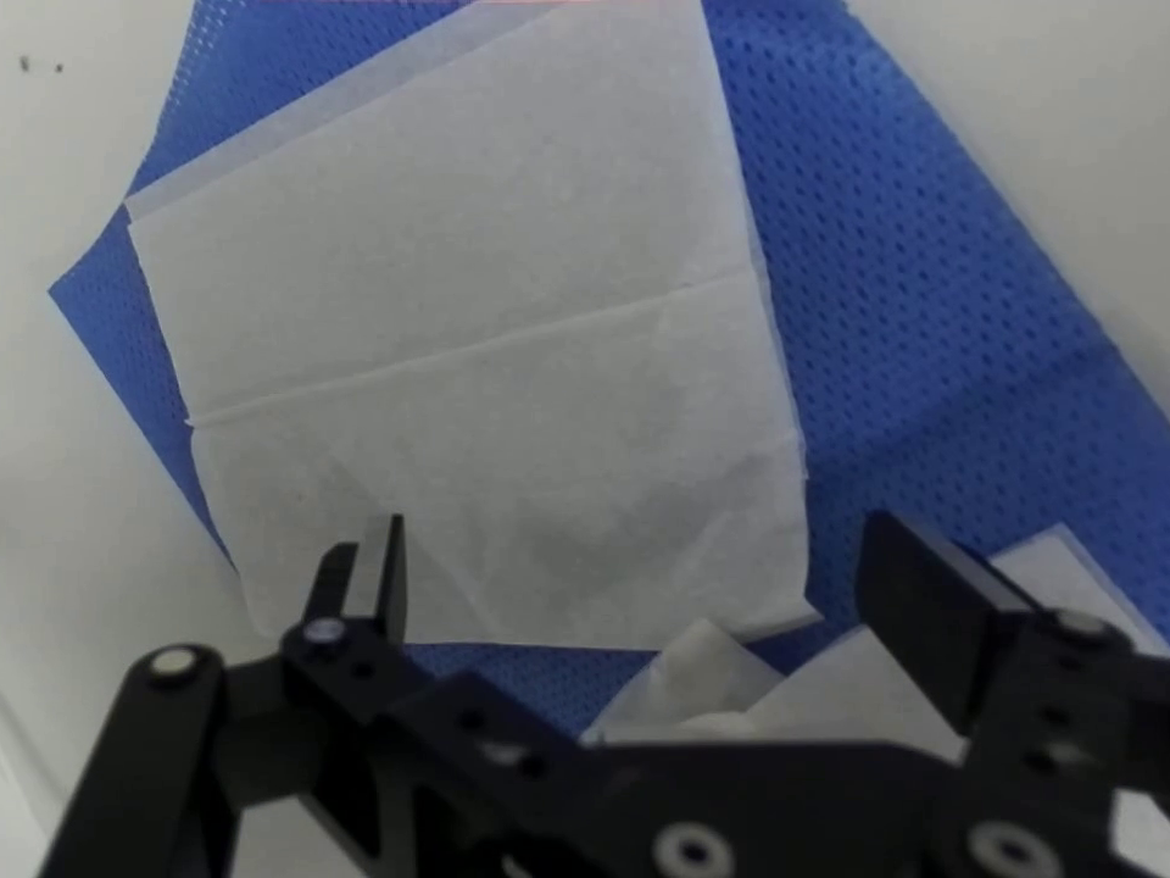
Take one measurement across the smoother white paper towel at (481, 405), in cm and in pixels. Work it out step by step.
Physical size: about 14.9 cm
Edges: (409, 82), (534, 642)
Size in the image = sqrt((534 - 409)^2 + (642 - 82)^2) = 574 px
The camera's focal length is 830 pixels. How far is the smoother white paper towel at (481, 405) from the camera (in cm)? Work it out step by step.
Distance from the camera = focal length * physical size / size in the image = 830 * 14.9 / 574 = 21.5 cm
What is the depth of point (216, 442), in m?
0.28
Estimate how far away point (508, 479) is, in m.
0.22
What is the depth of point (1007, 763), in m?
0.08
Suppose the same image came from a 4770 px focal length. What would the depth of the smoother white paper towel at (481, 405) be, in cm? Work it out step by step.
Distance from the camera = focal length * physical size / size in the image = 4770 * 14.9 / 574 = 123.8 cm
